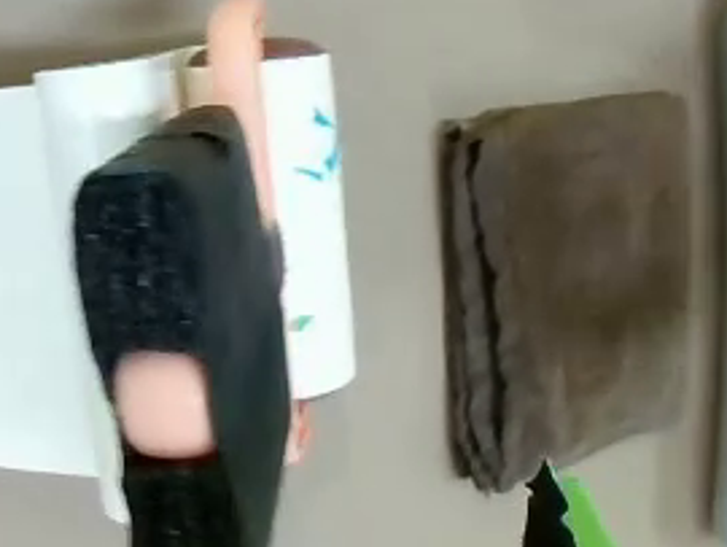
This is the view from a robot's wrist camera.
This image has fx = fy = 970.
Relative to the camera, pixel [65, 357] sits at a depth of 9 in.
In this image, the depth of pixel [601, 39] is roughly 17 in.
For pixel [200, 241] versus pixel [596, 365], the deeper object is pixel [596, 365].
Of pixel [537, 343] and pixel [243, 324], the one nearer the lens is pixel [243, 324].
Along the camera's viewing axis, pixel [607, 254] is 17 in out.
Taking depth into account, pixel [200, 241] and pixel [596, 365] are 13 in apart.
